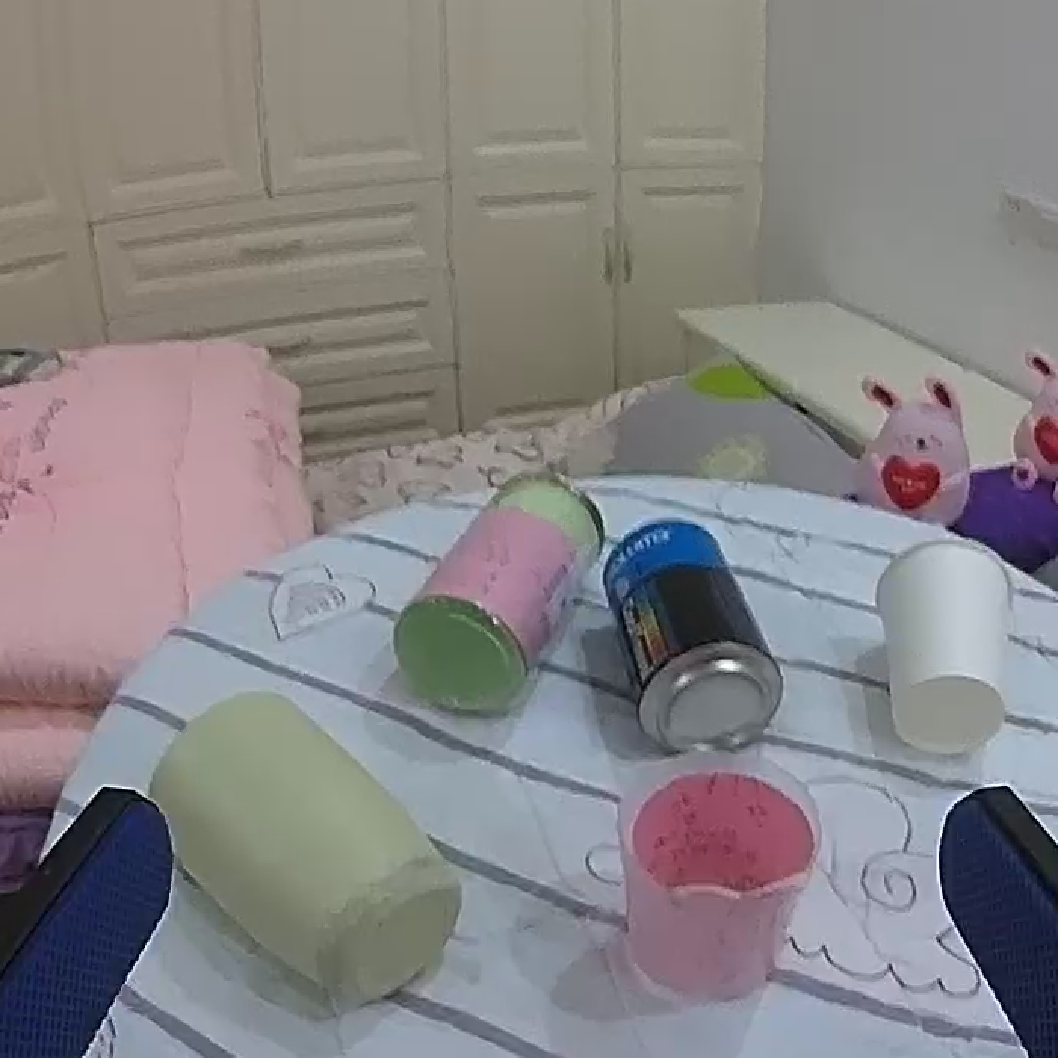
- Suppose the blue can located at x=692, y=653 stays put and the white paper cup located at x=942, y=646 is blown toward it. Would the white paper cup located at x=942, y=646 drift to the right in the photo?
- no
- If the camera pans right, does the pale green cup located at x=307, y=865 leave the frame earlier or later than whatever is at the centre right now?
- earlier
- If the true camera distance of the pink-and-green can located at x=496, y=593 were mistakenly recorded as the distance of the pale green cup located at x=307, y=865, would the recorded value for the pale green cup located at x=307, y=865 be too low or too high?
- too high
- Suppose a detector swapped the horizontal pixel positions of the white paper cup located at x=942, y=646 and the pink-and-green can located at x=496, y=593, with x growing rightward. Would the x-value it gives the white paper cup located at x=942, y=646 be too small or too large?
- too small
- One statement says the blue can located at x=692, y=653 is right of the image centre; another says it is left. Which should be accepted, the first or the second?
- the first
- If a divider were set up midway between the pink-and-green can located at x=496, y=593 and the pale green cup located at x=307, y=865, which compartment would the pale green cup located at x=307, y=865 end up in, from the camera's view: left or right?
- left
